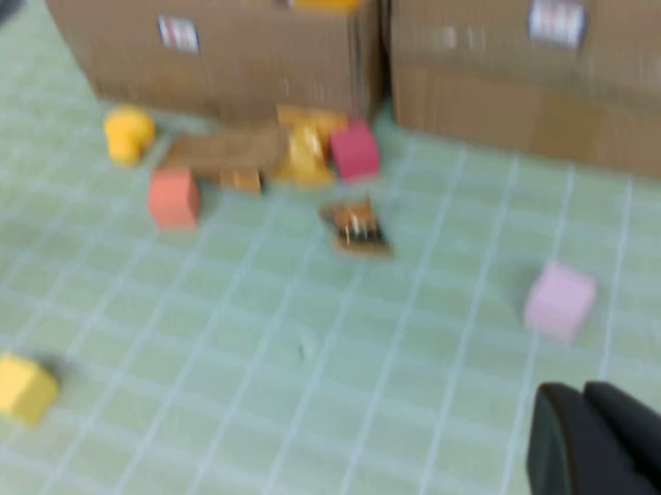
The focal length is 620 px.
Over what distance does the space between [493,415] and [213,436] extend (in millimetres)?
197

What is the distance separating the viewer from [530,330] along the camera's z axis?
0.47m

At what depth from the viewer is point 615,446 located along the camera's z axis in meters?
0.09

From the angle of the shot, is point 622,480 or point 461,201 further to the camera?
point 461,201

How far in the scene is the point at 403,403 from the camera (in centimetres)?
44.7

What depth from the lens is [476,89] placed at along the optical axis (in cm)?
53.4

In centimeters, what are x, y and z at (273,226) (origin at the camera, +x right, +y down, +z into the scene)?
(-4.9, -3.0, 54.8)

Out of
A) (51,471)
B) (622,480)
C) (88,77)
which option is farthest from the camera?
(88,77)

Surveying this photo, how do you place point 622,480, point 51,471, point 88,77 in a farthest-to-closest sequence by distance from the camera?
point 88,77, point 51,471, point 622,480

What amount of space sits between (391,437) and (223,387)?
0.13 m

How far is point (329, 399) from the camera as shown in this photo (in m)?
0.45

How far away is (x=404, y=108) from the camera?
22.88 inches

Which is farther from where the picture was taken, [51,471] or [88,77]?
[88,77]

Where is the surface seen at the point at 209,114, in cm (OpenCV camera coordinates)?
(-12.2, -15.0, 64.4)

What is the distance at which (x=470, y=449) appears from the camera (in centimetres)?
42.6

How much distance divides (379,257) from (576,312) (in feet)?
0.52

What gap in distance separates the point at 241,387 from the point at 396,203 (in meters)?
0.21

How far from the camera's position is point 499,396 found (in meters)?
0.45

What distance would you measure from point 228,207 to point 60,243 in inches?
5.94

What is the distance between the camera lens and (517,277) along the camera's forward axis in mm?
501

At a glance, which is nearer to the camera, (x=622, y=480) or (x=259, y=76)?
(x=622, y=480)

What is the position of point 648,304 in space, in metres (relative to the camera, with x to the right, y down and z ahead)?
(0.241, 0.033, 0.478)

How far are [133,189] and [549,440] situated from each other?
540mm
